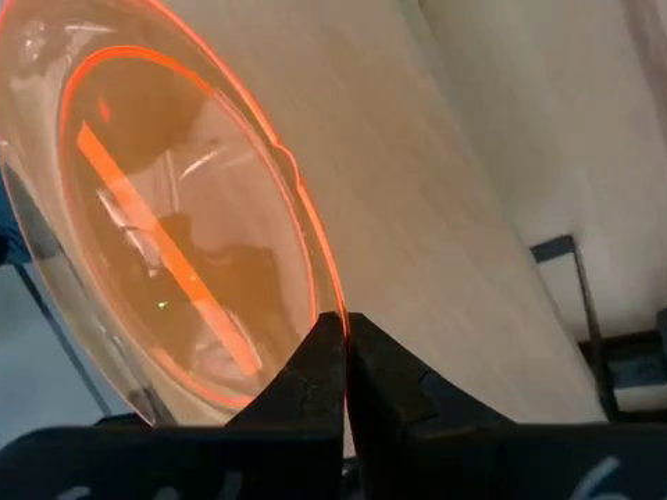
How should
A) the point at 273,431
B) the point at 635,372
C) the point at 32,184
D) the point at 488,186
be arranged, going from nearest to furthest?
the point at 273,431 → the point at 488,186 → the point at 32,184 → the point at 635,372

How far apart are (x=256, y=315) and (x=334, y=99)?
3.08 inches

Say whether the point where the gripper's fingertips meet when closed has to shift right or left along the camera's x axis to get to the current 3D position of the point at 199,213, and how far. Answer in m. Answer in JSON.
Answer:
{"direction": "left", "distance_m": 0.051}

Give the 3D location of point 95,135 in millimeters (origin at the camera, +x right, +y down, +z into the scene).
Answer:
(-88, -42, 161)

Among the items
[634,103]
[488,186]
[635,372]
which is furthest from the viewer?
[635,372]

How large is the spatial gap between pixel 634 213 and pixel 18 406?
2454 mm

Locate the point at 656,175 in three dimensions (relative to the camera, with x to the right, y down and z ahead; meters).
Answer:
(0.165, -0.038, 0.242)

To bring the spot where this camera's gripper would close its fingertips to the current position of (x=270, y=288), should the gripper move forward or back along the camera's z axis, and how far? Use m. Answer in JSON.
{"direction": "forward", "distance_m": 0.048}

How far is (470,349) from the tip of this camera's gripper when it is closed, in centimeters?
5.9

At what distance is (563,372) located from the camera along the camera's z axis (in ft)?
0.46

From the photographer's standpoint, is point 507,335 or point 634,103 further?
point 634,103

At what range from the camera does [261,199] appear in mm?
151

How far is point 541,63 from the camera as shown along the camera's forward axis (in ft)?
0.79

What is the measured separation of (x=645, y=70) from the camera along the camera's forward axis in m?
0.23

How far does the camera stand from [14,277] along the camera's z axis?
1.57 meters

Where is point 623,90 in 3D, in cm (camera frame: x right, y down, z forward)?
(14.3, -7.9, 23.4)

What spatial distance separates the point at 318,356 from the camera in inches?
3.14

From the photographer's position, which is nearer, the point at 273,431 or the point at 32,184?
the point at 273,431

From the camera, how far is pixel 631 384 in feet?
0.86

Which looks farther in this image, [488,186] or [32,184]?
[32,184]

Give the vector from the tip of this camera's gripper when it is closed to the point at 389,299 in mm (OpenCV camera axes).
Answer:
(15, -3, 44)

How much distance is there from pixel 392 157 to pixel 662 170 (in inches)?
7.16

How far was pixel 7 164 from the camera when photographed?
0.20 m

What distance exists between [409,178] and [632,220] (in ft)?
0.59

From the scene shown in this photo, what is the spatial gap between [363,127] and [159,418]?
0.564ft

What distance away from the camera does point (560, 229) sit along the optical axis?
0.27 meters

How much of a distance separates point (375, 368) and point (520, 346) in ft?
0.28
